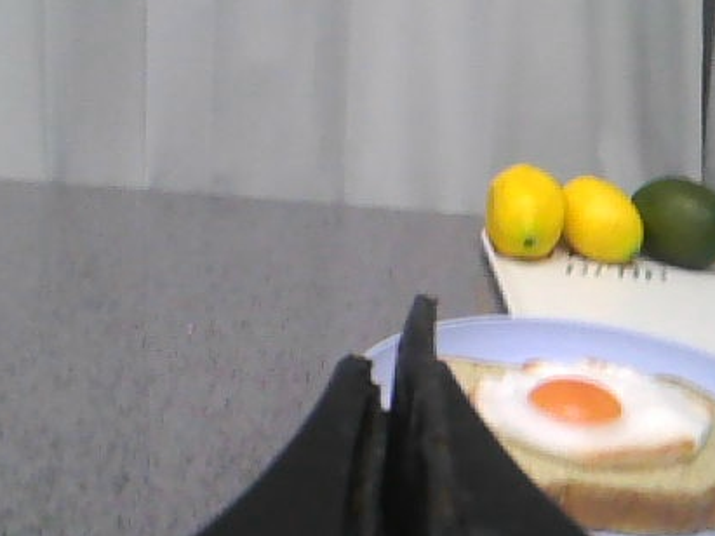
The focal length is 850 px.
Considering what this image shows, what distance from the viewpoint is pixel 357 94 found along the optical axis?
2.542 ft

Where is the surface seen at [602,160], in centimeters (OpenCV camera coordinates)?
(23.3, -10.1, 79.6)

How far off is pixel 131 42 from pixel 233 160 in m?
0.14

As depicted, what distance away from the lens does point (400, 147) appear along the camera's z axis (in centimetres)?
79.2

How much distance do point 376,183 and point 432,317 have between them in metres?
0.67

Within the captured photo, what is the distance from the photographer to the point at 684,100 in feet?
2.48

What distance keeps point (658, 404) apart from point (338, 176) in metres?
0.48

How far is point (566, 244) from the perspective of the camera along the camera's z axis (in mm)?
717

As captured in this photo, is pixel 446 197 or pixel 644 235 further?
pixel 446 197

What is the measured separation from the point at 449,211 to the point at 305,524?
29.39 inches

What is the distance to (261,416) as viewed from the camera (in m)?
0.42

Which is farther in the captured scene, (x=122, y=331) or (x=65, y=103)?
(x=65, y=103)

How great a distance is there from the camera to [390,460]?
11.5 cm

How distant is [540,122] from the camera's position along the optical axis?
0.78 metres

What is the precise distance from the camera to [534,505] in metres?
0.08

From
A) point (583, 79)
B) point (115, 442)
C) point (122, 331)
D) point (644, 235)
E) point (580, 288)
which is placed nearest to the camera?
point (115, 442)

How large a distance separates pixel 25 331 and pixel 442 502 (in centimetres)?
45.8

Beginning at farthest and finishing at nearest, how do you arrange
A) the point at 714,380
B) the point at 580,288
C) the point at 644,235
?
the point at 644,235
the point at 580,288
the point at 714,380

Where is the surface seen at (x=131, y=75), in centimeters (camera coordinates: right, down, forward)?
(-20.2, -17.2, 77.0)

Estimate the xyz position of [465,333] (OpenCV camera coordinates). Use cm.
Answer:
(5.8, 3.5, 45.9)

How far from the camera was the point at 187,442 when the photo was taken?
39.2 cm

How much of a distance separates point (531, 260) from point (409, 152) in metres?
0.18

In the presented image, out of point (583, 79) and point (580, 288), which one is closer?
point (580, 288)
